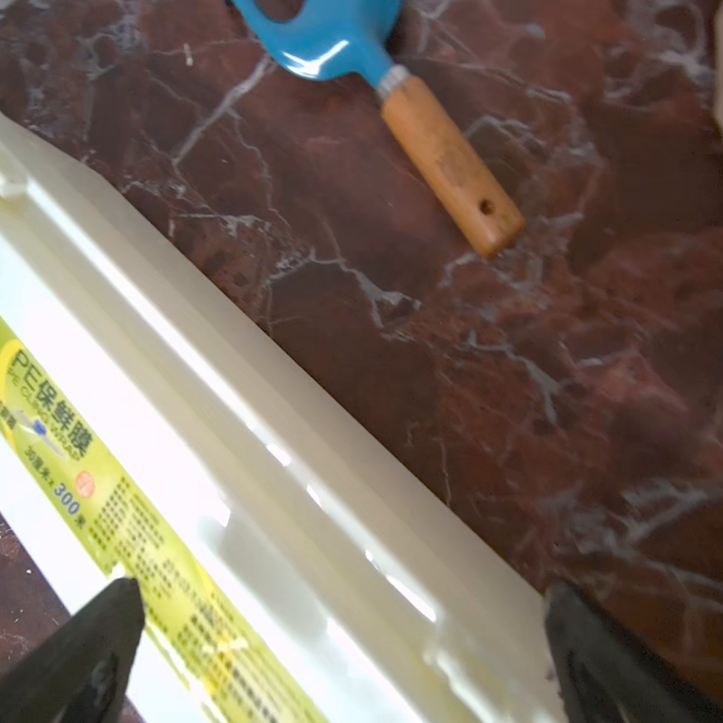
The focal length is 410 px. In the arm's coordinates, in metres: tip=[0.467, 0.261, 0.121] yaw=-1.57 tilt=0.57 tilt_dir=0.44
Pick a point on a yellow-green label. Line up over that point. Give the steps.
Yellow-green label: at (225, 664)
Where the gripper would land: (353, 573)
Error right in the picture ≈ -0.035 m
Error up in the picture ≈ -0.026 m
Picture right, in the arm's axes = (cos(yaw), sin(yaw)) = (cos(-1.57), sin(-1.57)) = (0.001, -1.000)
Picture up, in the arm's axes = (-sin(yaw), cos(yaw)) = (1.000, 0.001)
Move = error right × picture right + error up × picture up = -0.035 × (0.001, -1.000) + (-0.026) × (1.000, 0.001) = (-0.026, 0.035) m
New position = tip + move = (0.467, 0.261) + (-0.026, 0.035) = (0.441, 0.296) m
Length of the move = √((-0.026)² + 0.035²) = 0.044 m
Lined up before the move (within 0.02 m)? 0.044 ≥ 0.02, so no
